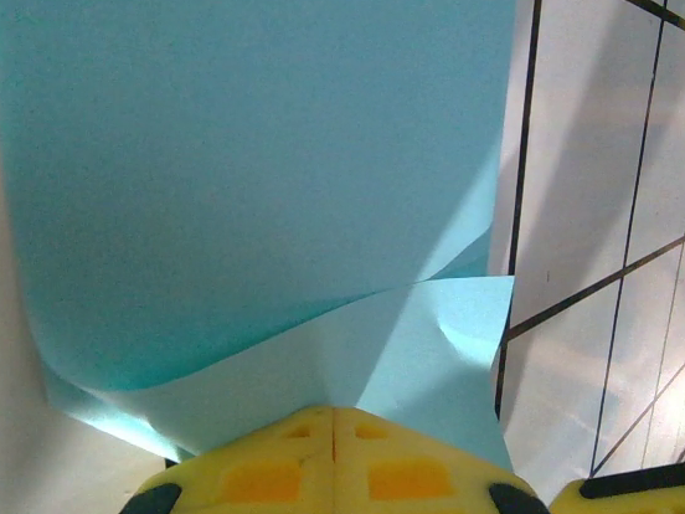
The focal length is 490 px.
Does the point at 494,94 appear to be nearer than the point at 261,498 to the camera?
No

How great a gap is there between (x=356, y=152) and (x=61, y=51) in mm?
49

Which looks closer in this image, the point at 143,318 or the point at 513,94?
the point at 143,318

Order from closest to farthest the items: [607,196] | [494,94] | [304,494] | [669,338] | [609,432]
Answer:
[304,494] < [494,94] < [607,196] < [609,432] < [669,338]

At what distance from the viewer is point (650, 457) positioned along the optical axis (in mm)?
331

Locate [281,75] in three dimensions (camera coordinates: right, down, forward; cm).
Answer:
(-0.9, -2.7, 7.3)

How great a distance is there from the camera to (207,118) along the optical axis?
0.066 metres

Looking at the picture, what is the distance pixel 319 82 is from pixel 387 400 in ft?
0.218

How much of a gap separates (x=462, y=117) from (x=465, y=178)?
0.045 feet

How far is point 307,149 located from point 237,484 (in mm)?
52

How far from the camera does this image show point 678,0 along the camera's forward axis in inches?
7.63

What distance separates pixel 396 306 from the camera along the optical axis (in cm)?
10.2

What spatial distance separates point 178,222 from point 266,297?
0.020 metres

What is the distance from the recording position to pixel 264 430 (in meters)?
0.080

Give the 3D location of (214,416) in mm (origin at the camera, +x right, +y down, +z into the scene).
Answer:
(-20, 24, 74)

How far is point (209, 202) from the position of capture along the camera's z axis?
0.225 feet

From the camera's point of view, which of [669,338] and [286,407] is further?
[669,338]

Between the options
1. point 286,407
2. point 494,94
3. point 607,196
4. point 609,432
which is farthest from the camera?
point 609,432

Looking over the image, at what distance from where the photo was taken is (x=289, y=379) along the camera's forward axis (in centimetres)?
8.5

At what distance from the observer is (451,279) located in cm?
11.3

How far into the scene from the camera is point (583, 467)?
22.6 cm

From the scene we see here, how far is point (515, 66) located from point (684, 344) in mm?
306

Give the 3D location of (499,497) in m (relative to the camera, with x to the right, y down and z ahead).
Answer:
(0.020, 0.030, 0.062)
